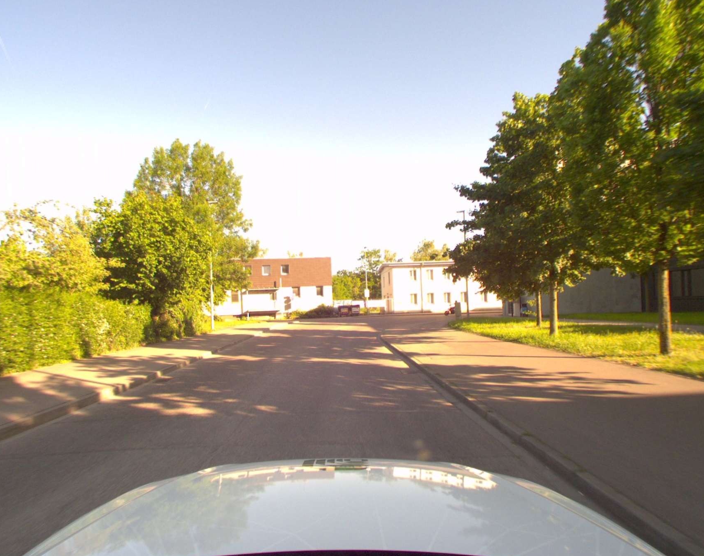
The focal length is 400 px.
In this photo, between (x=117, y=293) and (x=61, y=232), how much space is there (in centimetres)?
865

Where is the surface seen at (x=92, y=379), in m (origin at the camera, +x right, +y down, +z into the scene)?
(-5.88, 2.26, 8.58)

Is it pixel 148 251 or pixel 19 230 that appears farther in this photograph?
pixel 148 251

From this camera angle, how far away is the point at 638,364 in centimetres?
814

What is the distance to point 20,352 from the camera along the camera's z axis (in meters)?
9.64

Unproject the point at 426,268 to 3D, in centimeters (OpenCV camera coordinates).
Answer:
(959, -104, 5320)

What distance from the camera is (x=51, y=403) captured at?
6.31m

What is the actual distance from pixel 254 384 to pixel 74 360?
25.3 feet

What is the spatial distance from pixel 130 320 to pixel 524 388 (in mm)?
14995

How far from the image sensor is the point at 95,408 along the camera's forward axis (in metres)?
6.56

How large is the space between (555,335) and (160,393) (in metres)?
11.1

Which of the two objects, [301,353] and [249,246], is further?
[249,246]

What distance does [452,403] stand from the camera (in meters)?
6.17

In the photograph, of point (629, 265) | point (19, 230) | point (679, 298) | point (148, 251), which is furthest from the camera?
point (679, 298)

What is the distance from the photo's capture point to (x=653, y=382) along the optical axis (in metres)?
6.59

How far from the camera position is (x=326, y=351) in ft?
44.1

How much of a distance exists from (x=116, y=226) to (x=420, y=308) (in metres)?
40.4

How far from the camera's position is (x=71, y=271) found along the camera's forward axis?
405 inches

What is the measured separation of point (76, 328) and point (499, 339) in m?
14.2

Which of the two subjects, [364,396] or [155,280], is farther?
[155,280]

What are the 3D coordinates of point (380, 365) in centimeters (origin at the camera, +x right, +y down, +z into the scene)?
(68, 220, 999)

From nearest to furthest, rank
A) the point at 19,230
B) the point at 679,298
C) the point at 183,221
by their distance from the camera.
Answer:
the point at 19,230 → the point at 183,221 → the point at 679,298

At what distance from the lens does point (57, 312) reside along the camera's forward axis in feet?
36.5
